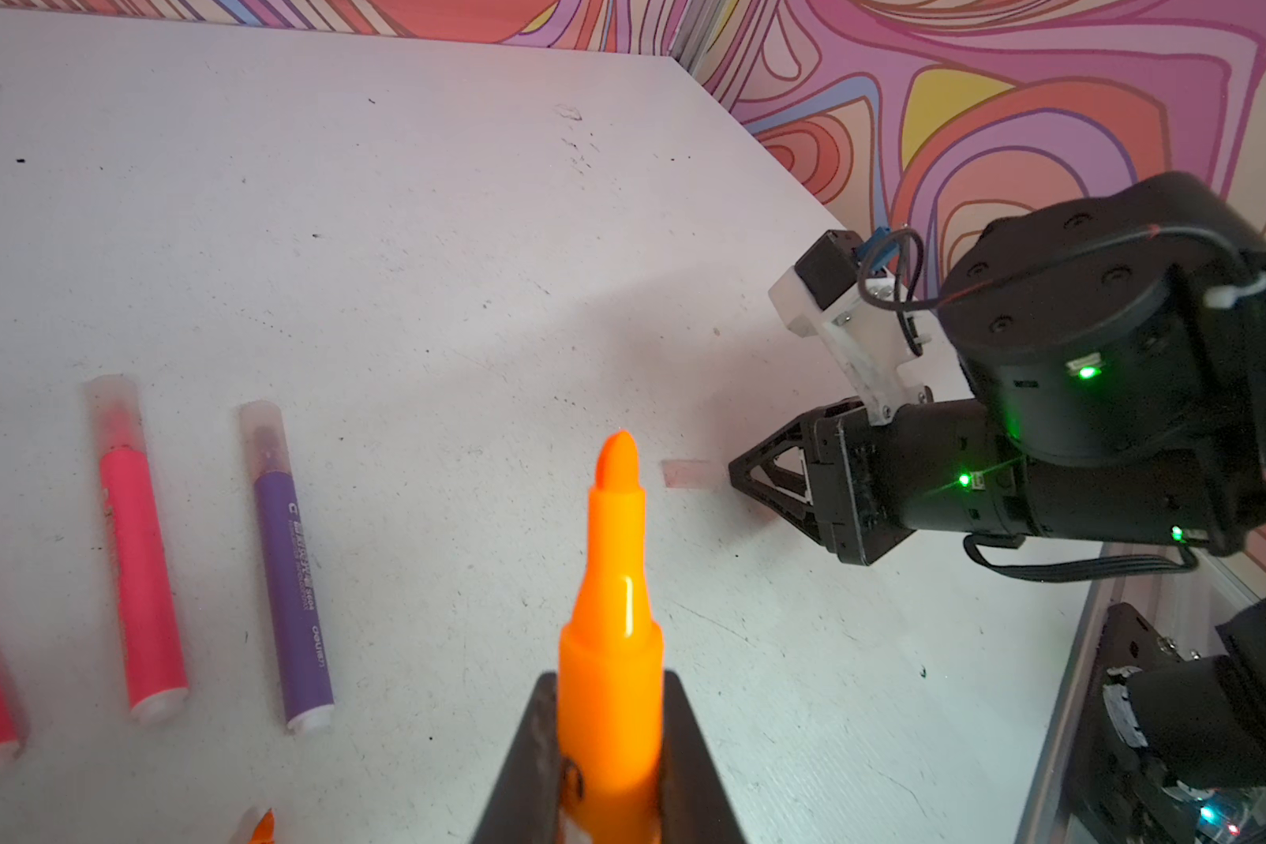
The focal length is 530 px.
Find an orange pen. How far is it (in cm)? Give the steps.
Location: (619, 669)
Edges: (559, 659), (662, 660)
Apparent size = sqrt((662 - 559)^2 + (660 - 659)^2) = 103 px
True size ≈ 1.4 cm
Depth = focal length * true size / apparent size = 530 * 1.4 / 103 = 7.2 cm
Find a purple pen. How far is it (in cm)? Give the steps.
Location: (288, 567)
Edges: (261, 401), (313, 730)
Apparent size = sqrt((313 - 261)^2 + (730 - 401)^2) = 333 px
True size ≈ 13.8 cm
Depth = focal length * true size / apparent size = 530 * 13.8 / 333 = 22.0 cm
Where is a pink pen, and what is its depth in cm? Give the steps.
Location: (135, 544)
Edges: (114, 375), (162, 719)
Apparent size = sqrt((162 - 114)^2 + (719 - 375)^2) = 347 px
True size ≈ 13.8 cm
Depth = focal length * true size / apparent size = 530 * 13.8 / 347 = 21.1 cm
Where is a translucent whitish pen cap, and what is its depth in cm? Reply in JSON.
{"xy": [261, 425], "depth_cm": 24.6}
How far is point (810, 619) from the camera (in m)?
0.302
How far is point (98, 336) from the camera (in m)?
0.244
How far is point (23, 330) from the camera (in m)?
0.233
